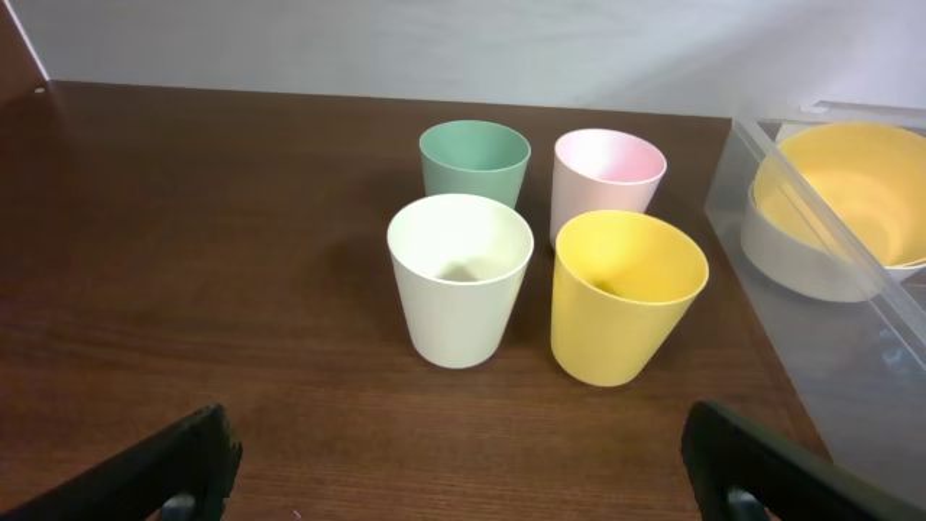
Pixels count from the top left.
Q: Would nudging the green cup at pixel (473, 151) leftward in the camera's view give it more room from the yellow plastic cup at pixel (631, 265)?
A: yes
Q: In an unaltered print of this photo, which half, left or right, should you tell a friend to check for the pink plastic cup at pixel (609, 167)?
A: right
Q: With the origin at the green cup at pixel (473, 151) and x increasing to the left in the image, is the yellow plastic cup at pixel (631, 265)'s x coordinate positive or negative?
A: negative
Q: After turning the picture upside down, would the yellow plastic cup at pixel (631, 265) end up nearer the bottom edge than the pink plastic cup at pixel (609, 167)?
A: no
